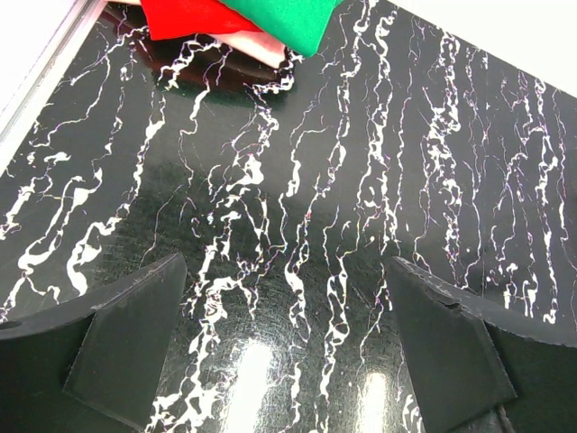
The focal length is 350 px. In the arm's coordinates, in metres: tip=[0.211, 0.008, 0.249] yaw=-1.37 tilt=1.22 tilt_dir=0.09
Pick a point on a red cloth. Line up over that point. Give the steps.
Red cloth: at (173, 18)
Going straight down, the gripper lands at: (216, 310)
Gap right in the picture ≈ -0.083 m
Gap up in the picture ≈ 0.324 m
Picture right, in the arm's axes = (cos(yaw), sin(yaw)) = (cos(-1.37), sin(-1.37)) = (0.199, -0.980)
Picture up, in the arm's axes = (-sin(yaw), cos(yaw)) = (0.980, 0.199)
Move = gap right × picture right + gap up × picture up = -0.083 × (0.199, -0.980) + 0.324 × (0.980, 0.199) = (0.301, 0.146) m
Goal = tip + move = (0.211, 0.008) + (0.301, 0.146) = (0.512, 0.154) m
Distance to move = √(0.301² + 0.146²) = 0.335 m
Lined up before moving (within 0.02 m)? 0.335 ≥ 0.02, so no
